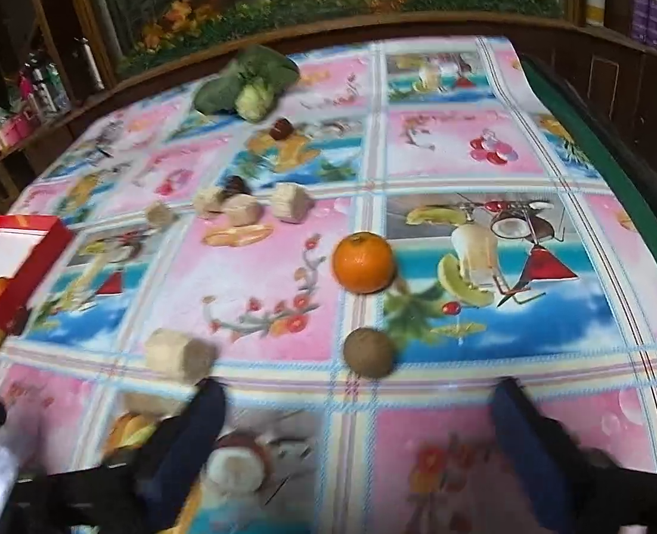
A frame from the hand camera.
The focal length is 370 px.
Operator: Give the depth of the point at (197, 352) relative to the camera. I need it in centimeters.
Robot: approx. 16.2 centimeters
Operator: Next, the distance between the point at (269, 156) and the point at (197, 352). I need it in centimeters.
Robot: approx. 20.3 centimeters
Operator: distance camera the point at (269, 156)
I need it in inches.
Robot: approx. 12.3 inches
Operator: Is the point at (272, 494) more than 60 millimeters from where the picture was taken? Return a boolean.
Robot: true
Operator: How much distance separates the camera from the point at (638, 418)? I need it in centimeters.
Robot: approx. 10.2 centimeters
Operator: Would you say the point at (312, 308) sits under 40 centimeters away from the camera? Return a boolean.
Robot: true
